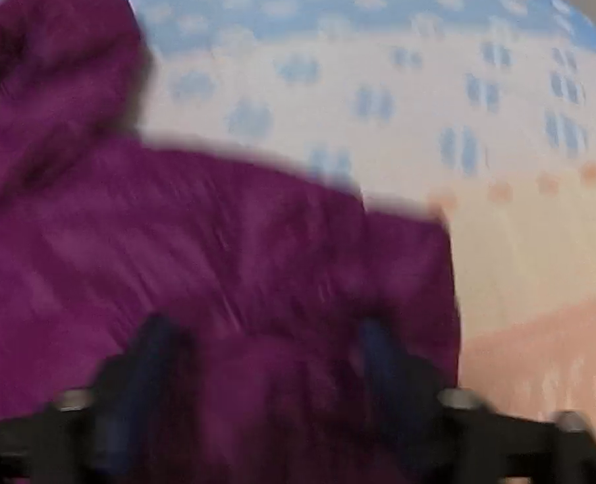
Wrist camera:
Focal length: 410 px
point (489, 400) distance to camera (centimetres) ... 11.6
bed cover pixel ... (407, 46)
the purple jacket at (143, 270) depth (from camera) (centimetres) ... 12.7
